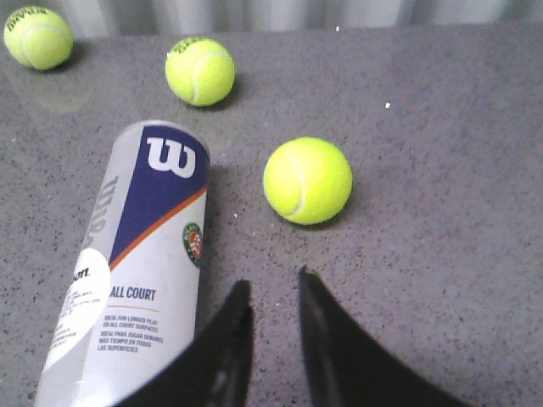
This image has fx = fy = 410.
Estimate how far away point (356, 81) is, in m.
0.439
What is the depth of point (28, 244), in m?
0.313
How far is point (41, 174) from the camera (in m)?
0.361
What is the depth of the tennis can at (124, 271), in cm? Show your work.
True span ≈ 6.8 cm
Opposite edges: (78, 257), (197, 293)
Span in pixels = √((197 − 78)² + (293 − 257)²) = 124 px
Depth = focal length × true span ÷ span in pixels = 410 × 6.8 ÷ 124 = 22.5 cm
